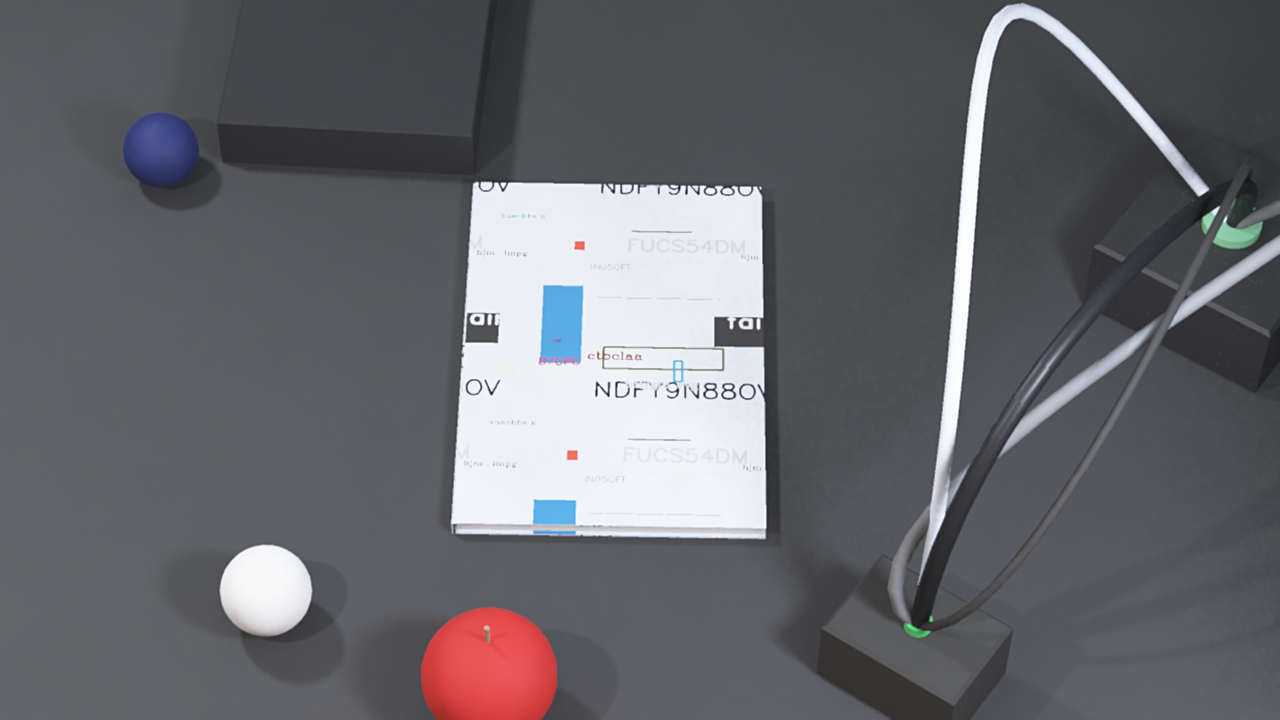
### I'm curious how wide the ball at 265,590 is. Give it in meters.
0.04m.

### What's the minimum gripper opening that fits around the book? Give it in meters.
0.15m.

